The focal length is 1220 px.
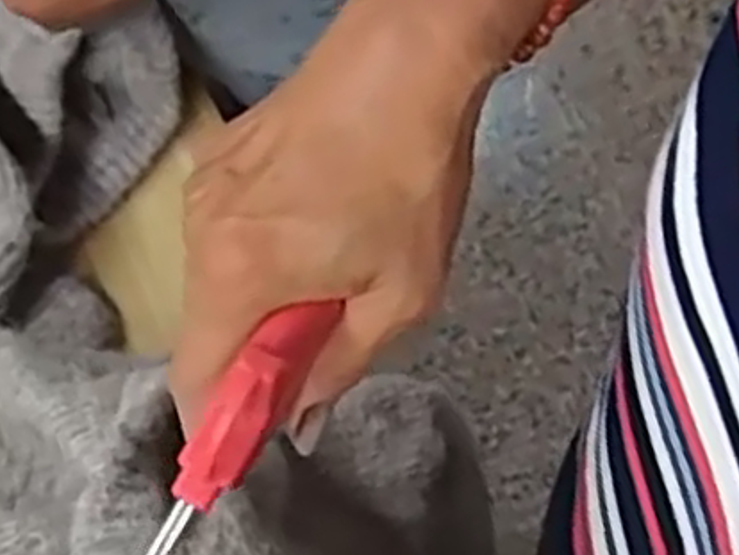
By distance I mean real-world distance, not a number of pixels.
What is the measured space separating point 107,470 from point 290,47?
1.304 feet

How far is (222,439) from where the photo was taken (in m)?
0.32

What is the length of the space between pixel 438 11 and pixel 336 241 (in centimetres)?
7.1

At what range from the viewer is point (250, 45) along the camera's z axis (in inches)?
29.37

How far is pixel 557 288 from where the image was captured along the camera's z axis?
153.2cm

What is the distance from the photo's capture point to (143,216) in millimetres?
729

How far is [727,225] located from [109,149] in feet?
1.62

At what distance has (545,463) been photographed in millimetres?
1413

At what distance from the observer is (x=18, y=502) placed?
460 mm

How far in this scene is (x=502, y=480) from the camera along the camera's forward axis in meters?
1.40

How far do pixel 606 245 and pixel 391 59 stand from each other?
1226 mm

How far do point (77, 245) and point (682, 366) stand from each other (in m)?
0.47

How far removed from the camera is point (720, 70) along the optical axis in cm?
30.9

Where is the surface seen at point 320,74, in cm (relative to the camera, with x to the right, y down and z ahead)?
(-1.4, -5.9, 36.0)

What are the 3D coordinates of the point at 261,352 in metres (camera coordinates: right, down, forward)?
(-0.029, 0.020, 0.325)

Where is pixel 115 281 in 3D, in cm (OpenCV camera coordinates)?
(-14.8, 0.2, 71.3)

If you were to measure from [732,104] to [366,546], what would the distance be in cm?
31.8

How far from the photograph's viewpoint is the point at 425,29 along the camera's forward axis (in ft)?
1.14
